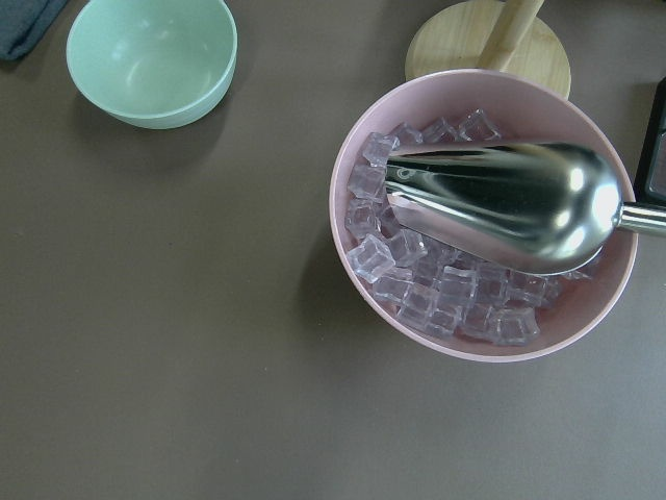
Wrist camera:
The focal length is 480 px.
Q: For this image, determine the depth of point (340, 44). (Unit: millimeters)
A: 449
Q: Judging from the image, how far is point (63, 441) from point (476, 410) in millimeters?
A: 309
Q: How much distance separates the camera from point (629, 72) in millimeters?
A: 447
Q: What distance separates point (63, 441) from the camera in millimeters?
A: 355
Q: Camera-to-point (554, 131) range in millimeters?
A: 346
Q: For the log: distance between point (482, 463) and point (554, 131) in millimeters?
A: 248
